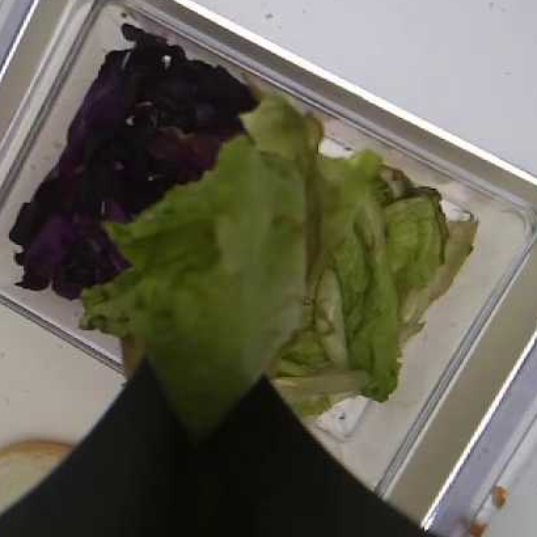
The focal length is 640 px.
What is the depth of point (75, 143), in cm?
28.0
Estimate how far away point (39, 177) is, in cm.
29.9
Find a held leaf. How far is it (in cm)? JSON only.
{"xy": [224, 269], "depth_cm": 9.2}
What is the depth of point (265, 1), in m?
0.293
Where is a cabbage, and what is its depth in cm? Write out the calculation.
Pixel: (121, 159)
Edge pixels: (62, 296), (193, 59)
Apparent size = √((193 − 62)² + (296 − 59)²) = 271 px
Real size ≈ 11.9 cm
Distance from the camera = focal length × real size / apparent size = 640 × 11.9 / 271 = 28.1 cm
